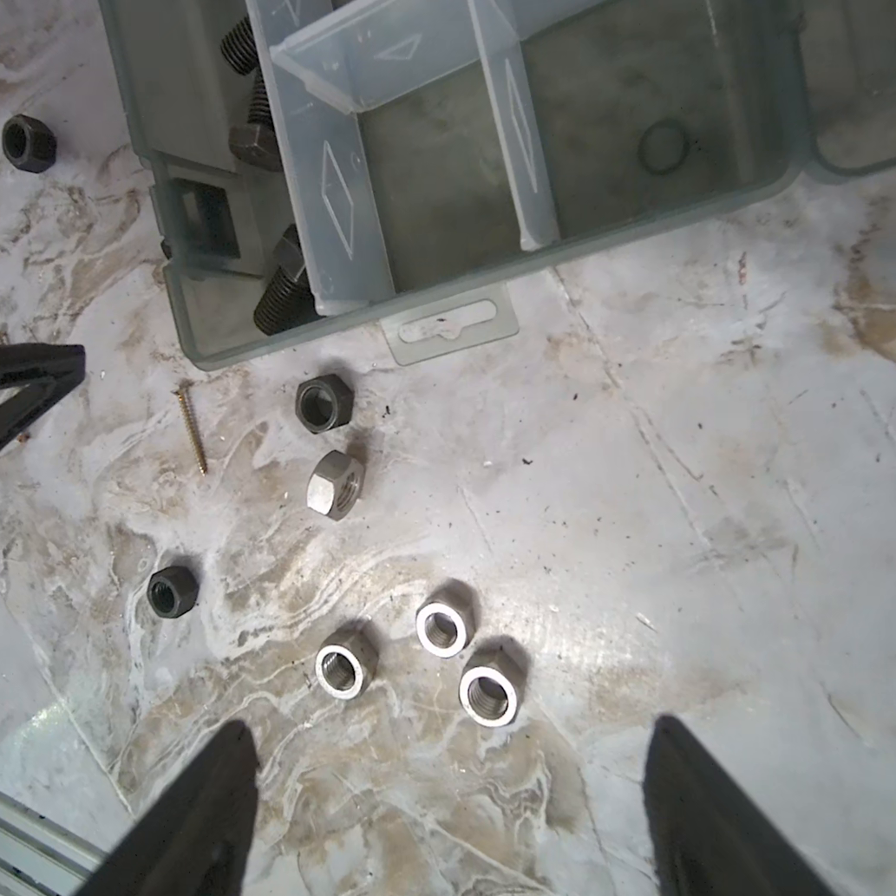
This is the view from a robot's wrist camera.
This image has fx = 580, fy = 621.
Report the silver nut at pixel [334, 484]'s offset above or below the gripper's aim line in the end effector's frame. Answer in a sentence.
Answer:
The up/down move of the end effector in its own frame that lines it up with the silver nut at pixel [334, 484] is 35 mm down.
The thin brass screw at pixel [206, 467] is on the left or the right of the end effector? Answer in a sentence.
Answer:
To reach the thin brass screw at pixel [206, 467], the hand has to go left.
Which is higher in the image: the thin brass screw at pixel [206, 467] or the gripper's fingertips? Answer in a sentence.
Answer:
The thin brass screw at pixel [206, 467] is higher in the image.
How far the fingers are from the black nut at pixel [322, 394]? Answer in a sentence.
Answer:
The black nut at pixel [322, 394] sits 169 mm from the gripper's fingertips.
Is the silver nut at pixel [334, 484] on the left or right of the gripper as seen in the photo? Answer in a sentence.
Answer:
Relative to my fingers, the silver nut at pixel [334, 484] is on my left.
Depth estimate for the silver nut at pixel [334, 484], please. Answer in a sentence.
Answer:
The depth of the silver nut at pixel [334, 484] is 224 mm.
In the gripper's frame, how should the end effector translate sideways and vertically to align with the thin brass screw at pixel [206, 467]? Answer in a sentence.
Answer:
To line the gripper up with the thin brass screw at pixel [206, 467] in its own frame, it should move 113 mm left and 56 mm down.
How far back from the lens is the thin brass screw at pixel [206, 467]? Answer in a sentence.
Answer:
Seen from the camera, the thin brass screw at pixel [206, 467] lies at a depth of 275 mm.
